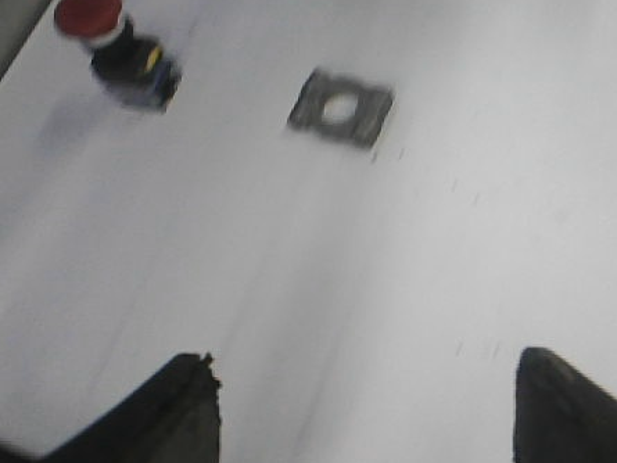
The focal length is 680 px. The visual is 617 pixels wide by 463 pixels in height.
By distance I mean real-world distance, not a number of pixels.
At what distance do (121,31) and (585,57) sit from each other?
0.828ft

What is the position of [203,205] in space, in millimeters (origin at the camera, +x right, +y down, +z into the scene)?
(-59, -14, 387)

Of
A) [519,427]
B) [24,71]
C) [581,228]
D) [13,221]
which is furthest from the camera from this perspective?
[24,71]

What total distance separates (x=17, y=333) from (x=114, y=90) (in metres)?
0.149

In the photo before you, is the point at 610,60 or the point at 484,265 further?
the point at 610,60

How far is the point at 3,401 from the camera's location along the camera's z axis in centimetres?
36.5

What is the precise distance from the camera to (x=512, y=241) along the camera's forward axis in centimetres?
32.8

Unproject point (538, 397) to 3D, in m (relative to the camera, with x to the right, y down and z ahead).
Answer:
(0.036, 0.026, 0.103)

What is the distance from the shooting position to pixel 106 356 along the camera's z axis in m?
0.361

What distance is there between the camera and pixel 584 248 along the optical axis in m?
0.317

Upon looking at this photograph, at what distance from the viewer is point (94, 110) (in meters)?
0.441

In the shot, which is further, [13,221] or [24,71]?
[24,71]

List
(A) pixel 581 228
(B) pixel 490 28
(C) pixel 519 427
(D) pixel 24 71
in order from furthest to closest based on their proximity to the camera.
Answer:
(D) pixel 24 71
(B) pixel 490 28
(A) pixel 581 228
(C) pixel 519 427

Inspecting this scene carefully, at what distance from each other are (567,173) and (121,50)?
250 mm

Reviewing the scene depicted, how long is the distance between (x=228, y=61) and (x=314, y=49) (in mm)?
55

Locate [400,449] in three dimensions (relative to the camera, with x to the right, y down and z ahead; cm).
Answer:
(4.1, 9.7, 30.0)

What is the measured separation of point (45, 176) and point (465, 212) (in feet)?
0.833

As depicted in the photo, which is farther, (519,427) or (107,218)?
(107,218)

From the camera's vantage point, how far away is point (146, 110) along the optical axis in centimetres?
42.9

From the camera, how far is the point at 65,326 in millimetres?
375

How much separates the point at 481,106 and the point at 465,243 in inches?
3.27

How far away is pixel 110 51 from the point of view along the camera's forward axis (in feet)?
1.270

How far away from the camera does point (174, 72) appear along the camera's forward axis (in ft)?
1.401
